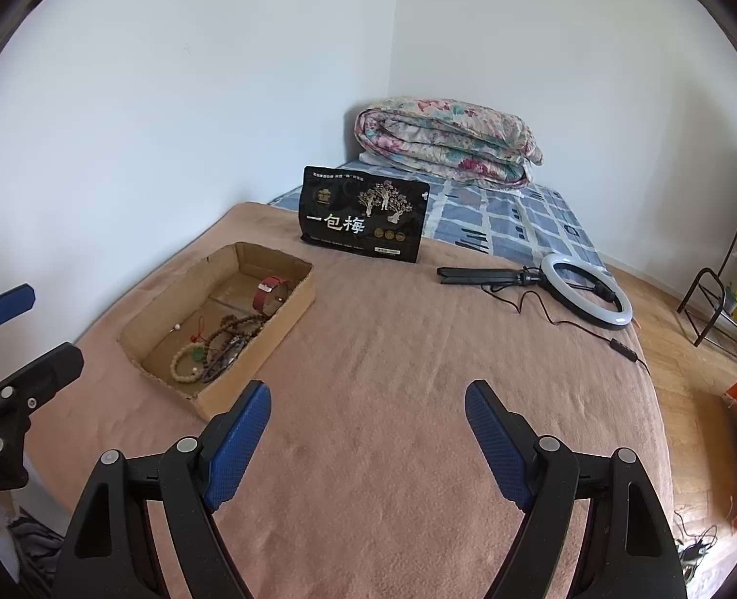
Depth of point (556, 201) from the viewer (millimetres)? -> approximately 1128mm
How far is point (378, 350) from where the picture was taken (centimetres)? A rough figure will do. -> approximately 39cm
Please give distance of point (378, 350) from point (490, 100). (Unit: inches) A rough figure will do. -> approximately 58in
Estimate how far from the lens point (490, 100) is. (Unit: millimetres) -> approximately 1183mm
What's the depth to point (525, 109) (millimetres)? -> approximately 1135mm
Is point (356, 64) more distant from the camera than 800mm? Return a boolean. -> true
